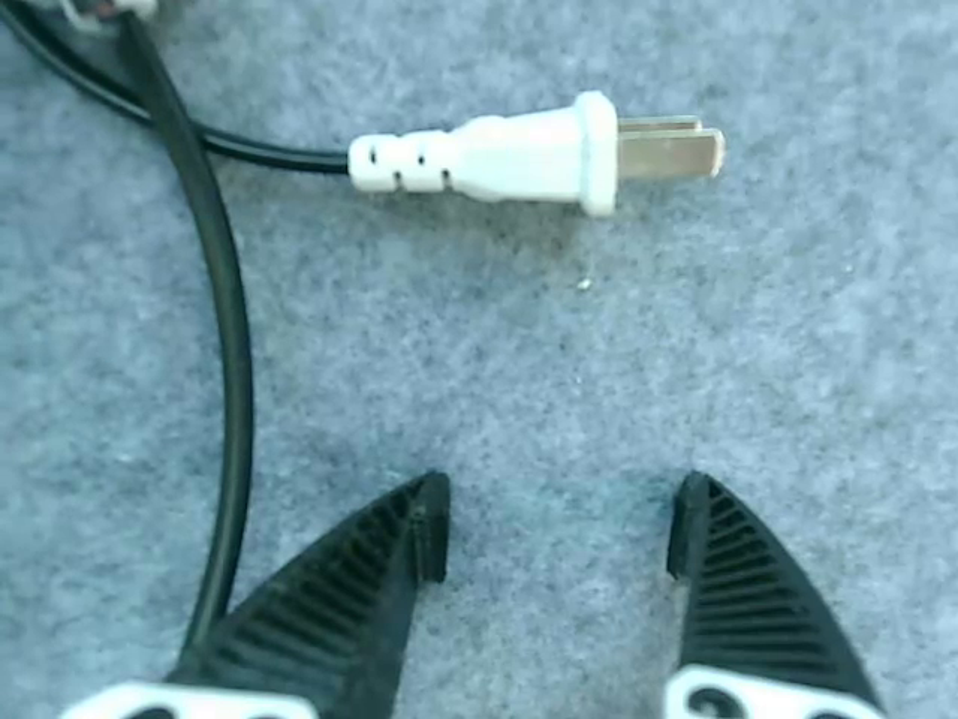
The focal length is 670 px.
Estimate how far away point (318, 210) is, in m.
0.12
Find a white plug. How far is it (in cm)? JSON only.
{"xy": [571, 153], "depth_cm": 10.7}
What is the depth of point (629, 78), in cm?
12.2
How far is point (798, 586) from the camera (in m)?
0.10
